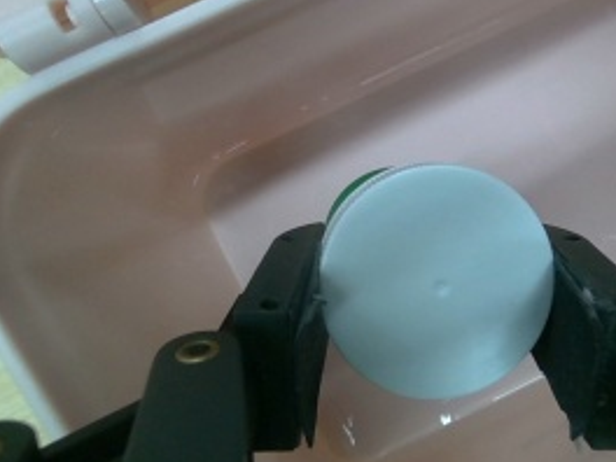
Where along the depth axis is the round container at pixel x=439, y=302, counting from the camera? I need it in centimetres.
approx. 8.3 centimetres
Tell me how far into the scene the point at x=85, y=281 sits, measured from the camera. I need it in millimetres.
approx. 117 millimetres
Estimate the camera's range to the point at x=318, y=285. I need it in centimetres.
approx. 8.8 centimetres
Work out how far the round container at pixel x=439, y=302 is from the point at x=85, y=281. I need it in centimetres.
approx. 7.7 centimetres
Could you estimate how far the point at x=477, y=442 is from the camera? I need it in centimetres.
approx. 21.5 centimetres
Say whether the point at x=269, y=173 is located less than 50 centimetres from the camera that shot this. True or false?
true
